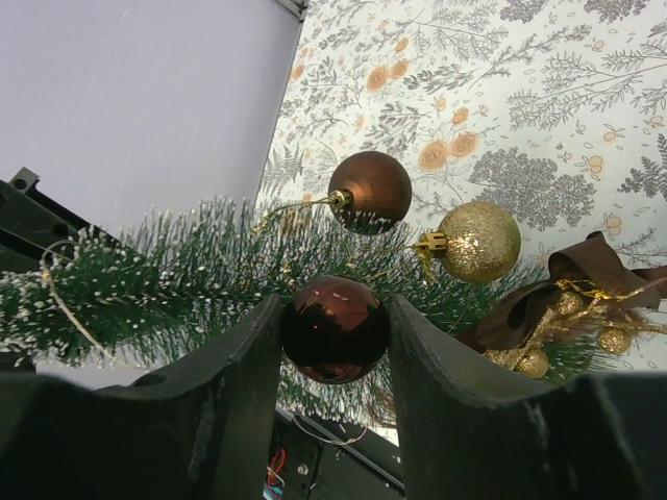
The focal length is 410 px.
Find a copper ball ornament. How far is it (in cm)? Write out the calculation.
Pixel: (335, 322)
Opposite edges: (297, 292), (372, 367)
Size in the image = √((372 − 297)² + (367 − 292)²) = 106 px
True size ≈ 3.5 cm
Depth = focal length × true size ÷ size in the image = 410 × 3.5 ÷ 106 = 13.5 cm
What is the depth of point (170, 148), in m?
0.731
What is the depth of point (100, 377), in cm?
69.8
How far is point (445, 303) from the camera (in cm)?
20.3
